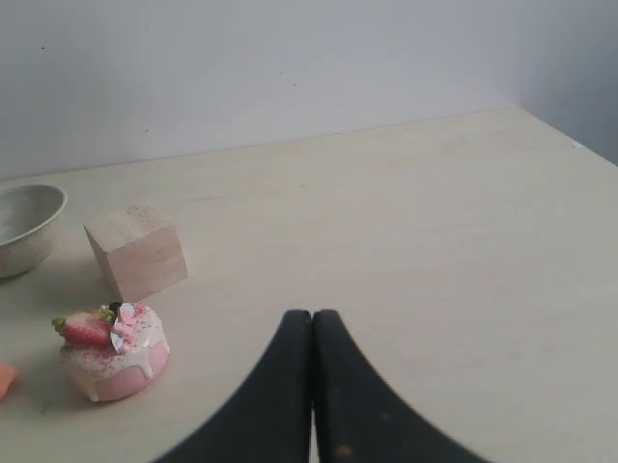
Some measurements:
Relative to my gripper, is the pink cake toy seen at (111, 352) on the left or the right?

Left, no doubt.

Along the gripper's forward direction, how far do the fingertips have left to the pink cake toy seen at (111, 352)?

I'd say 0.161 metres.

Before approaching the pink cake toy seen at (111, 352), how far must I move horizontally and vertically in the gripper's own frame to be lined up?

It's 0.127 metres to the left and 0.121 metres down in the gripper's frame.

